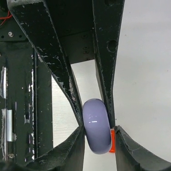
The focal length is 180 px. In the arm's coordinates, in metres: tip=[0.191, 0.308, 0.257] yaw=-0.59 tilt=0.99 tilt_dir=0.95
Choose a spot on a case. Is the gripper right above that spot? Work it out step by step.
Case: pixel (96, 124)
Spot straight below the gripper: (99, 129)
Error right in the picture ≈ -0.002 m
Error up in the picture ≈ 0.003 m
Picture right, in the arm's axes = (cos(yaw), sin(yaw)) = (cos(-0.59), sin(-0.59)) = (0.831, -0.556)
Picture up, in the arm's axes = (-sin(yaw), cos(yaw)) = (0.556, 0.831)
Move = error right × picture right + error up × picture up = -0.002 × (0.831, -0.556) + 0.003 × (0.556, 0.831) = (0.000, 0.004) m
New position = tip + move = (0.191, 0.308) + (0.000, 0.004) = (0.191, 0.312) m
Distance to move = √(0.000² + 0.004²) = 0.004 m
Lined up (within 0.02 m)? 0.004 < 0.02, so yes
